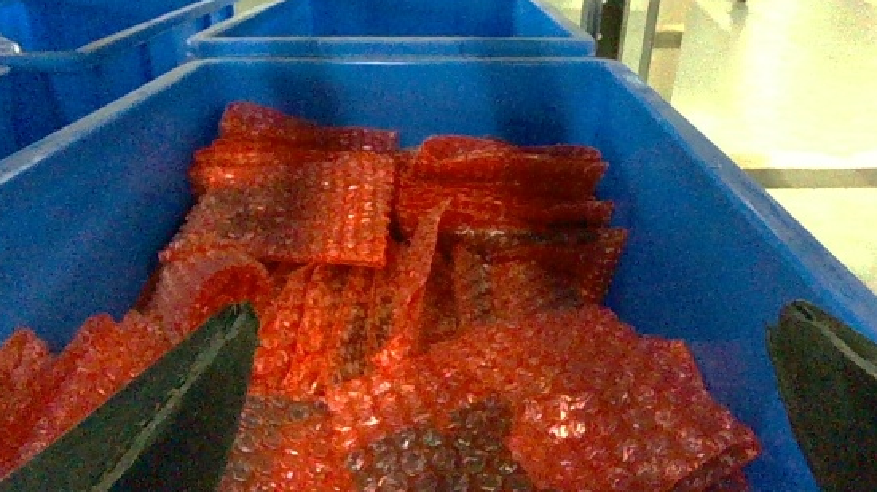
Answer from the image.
the tall blue crate at <48, 241> left/right from fingers - Left by 20.9 cm
the tall blue crate at <48, 241> along-axis offset from the gripper tips - 17.6 cm
